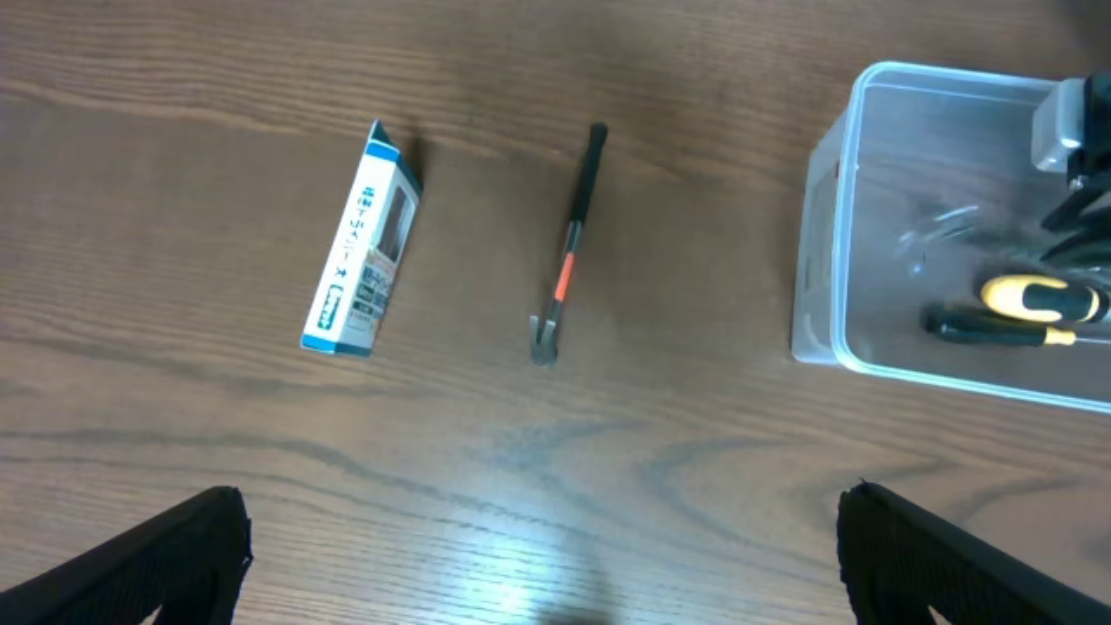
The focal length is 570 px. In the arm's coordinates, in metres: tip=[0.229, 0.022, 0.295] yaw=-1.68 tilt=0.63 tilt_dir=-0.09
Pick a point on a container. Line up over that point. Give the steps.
Container: pixel (924, 171)
Going straight down, the gripper lands at: (564, 435)
Offset right in the picture ≈ 0.267 m
Offset up in the picture ≈ 0.195 m
Picture right, in the arm's axes = (cos(yaw), sin(yaw)) = (cos(-1.68), sin(-1.68)) = (-0.109, -0.994)
Picture up, in the arm's axes = (-sin(yaw), cos(yaw)) = (0.994, -0.109)
Move = offset right × picture right + offset up × picture up = 0.267 × (-0.109, -0.994) + 0.195 × (0.994, -0.109) = (0.165, -0.287) m
New position = tip + move = (0.229, 0.022) + (0.165, -0.287) = (0.394, -0.265) m
Length of the move = √(0.165² + (-0.287)²) = 0.331 m
Lined up already (within 0.02 m)? 0.331 ≥ 0.02, so no
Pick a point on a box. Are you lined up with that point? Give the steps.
Box: pixel (384, 198)
Going straight down, the gripper lands at: (564, 435)
Offset right in the picture ≈ -0.111 m
Offset up in the picture ≈ 0.145 m
Picture right, in the arm's axes = (cos(yaw), sin(yaw)) = (cos(-1.68), sin(-1.68)) = (-0.109, -0.994)
Picture up, in the arm's axes = (-sin(yaw), cos(yaw)) = (0.994, -0.109)
Move = offset right × picture right + offset up × picture up = -0.111 × (-0.109, -0.994) + 0.145 × (0.994, -0.109) = (0.156, 0.095) m
New position = tip + move = (0.229, 0.022) + (0.156, 0.095) = (0.385, 0.117) m
Length of the move = √(0.156² + 0.095²) = 0.183 m
Lined up (within 0.02 m)? 0.183 ≥ 0.02, so no
